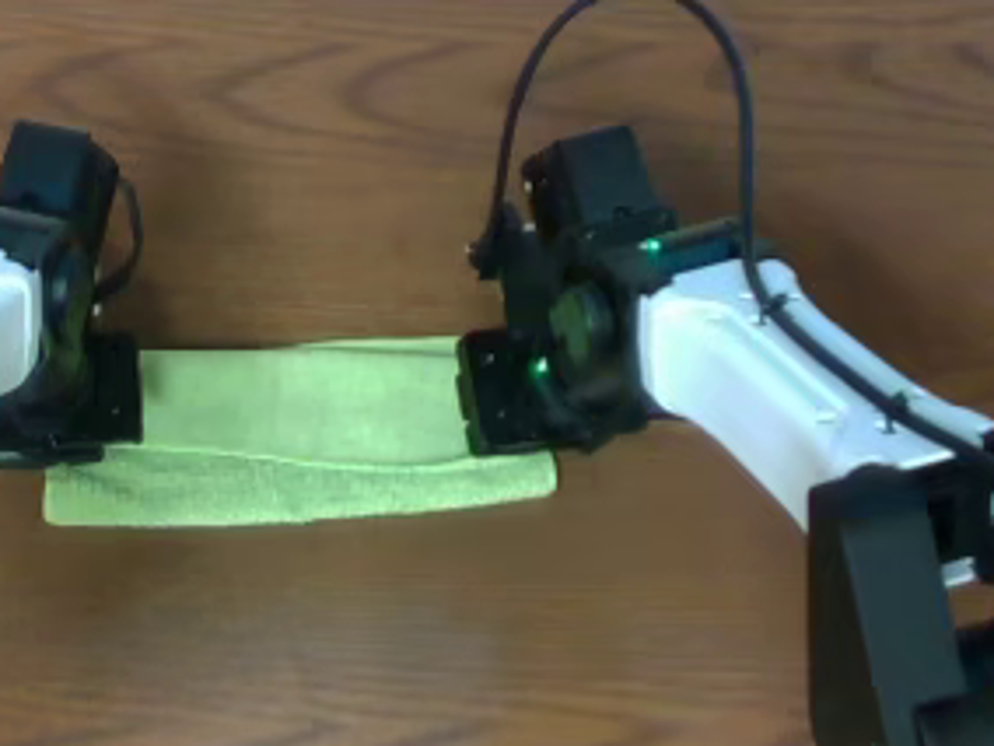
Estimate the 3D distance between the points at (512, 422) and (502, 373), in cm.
2.8
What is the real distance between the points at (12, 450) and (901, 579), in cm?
49.8
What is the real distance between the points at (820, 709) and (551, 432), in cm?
32.6
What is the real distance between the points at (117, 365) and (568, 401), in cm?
24.4
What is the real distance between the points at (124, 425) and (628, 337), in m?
0.29
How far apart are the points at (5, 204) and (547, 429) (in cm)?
30.9
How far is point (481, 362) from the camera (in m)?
0.86
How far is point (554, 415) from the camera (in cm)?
84.6
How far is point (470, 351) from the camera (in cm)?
86.2
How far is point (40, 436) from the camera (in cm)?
85.2
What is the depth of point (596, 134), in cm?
76.7
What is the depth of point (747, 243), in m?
0.69
